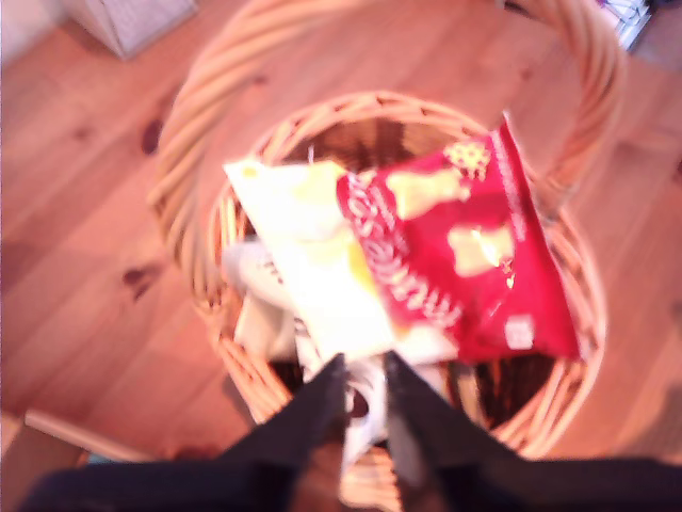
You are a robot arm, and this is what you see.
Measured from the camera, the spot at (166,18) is 50.8 cm away.
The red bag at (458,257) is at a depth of 22.0 cm.
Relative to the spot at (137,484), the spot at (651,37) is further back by 38.4 cm.
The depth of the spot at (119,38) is 48.6 cm.
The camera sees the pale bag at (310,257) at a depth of 20.3 cm.
